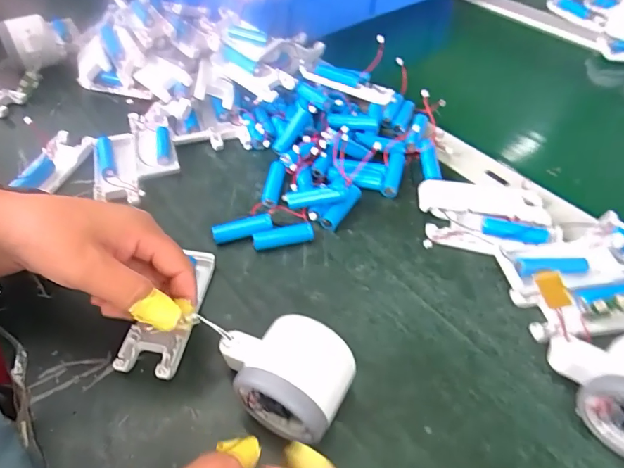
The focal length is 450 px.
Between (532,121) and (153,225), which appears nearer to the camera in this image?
(153,225)

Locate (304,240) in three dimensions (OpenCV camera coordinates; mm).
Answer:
(-7, 5, 383)

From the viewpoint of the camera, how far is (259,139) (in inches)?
18.05

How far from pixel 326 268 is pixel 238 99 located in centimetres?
22.9

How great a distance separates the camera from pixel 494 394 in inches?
12.04

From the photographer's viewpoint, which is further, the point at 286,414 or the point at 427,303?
the point at 427,303

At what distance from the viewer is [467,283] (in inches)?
14.35

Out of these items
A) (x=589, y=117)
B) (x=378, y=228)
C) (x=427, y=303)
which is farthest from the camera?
(x=589, y=117)

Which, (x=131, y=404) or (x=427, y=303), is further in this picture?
(x=427, y=303)

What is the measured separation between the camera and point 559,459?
0.278 meters

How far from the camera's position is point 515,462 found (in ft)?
0.913

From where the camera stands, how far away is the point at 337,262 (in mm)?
372

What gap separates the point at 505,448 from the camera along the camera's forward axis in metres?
0.284

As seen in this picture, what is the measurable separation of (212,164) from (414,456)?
312 mm

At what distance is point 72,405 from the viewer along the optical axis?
0.285m

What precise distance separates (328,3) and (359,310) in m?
0.439

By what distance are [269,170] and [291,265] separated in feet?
0.375

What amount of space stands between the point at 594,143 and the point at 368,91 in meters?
0.509

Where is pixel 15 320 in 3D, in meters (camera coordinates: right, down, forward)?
(-0.228, 0.066, 0.331)

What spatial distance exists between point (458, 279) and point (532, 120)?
2.084 ft

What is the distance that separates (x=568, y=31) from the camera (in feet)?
2.130

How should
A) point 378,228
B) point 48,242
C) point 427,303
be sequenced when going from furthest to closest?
point 378,228
point 427,303
point 48,242

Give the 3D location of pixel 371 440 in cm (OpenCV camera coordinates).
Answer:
(3.6, 12.7, 28.0)
